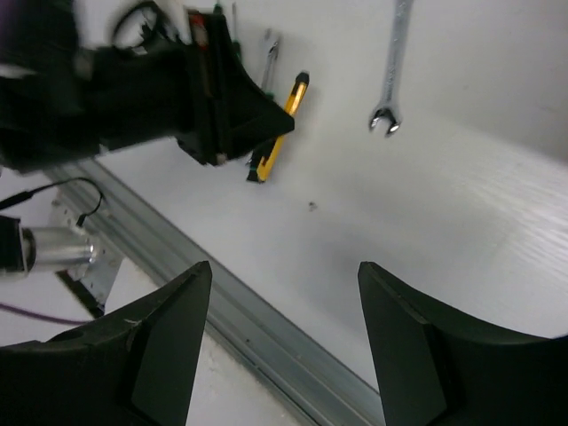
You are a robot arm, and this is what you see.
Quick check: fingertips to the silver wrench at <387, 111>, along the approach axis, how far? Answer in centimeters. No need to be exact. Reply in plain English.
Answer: Roughly 20 centimeters ahead of the tips.
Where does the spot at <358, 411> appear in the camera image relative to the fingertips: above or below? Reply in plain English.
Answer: The spot at <358, 411> appears below the fingertips in the camera image.
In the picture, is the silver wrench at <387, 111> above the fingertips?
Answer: Yes.
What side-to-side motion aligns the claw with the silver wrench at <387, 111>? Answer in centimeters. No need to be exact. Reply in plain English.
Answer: Roughly 9 centimeters to the right.
